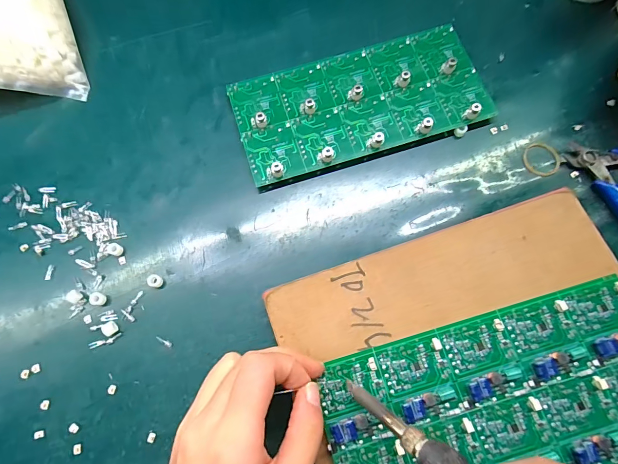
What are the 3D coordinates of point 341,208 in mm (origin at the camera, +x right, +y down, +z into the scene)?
(27, -20, 301)

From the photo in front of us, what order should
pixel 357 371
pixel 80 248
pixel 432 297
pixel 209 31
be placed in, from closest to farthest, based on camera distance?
pixel 357 371, pixel 432 297, pixel 80 248, pixel 209 31

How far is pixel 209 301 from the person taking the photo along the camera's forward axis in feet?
0.924

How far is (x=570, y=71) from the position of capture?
34.2 cm

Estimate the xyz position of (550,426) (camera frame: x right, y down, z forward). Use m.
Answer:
(0.151, 0.122, 0.222)

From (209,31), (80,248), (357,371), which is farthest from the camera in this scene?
(209,31)

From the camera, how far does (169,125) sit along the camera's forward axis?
1.086 ft

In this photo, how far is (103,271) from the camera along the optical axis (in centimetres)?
29.0

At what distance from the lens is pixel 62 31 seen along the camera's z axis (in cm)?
33.9

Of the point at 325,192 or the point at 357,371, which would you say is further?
the point at 325,192

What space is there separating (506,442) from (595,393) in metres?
0.067

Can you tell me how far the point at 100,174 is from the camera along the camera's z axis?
1.045 feet

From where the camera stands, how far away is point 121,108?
0.336 m

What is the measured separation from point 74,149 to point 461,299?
35.6cm

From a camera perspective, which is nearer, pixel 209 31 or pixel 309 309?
pixel 309 309

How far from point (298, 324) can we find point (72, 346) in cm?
17.7

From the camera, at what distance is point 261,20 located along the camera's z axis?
36.7 cm

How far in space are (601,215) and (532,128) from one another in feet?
0.308

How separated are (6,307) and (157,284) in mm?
123

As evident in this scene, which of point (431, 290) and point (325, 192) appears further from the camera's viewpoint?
point (325, 192)

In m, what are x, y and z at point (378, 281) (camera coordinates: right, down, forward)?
(0.052, 0.037, 0.265)

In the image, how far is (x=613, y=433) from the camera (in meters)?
0.218

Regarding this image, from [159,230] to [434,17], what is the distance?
34.7 cm
